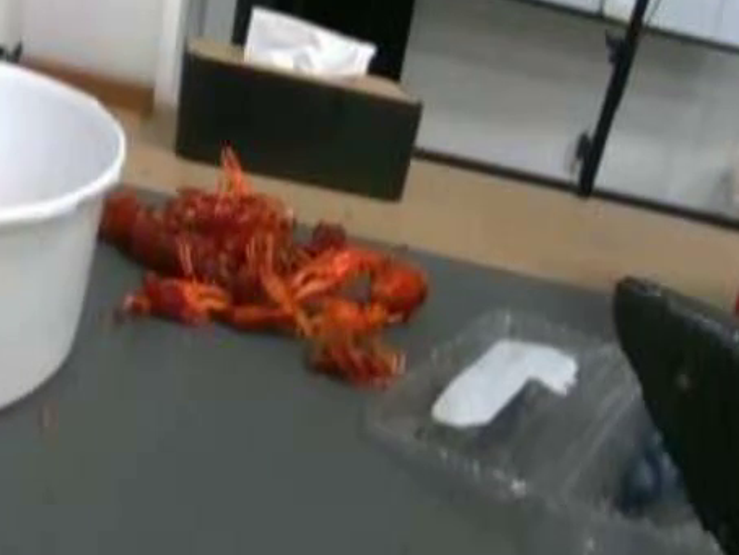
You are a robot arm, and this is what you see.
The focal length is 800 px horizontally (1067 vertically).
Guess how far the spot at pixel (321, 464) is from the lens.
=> 16.3 in.
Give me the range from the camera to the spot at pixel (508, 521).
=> 16.6 in.
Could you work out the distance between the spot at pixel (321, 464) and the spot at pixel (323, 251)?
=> 7.3 in.
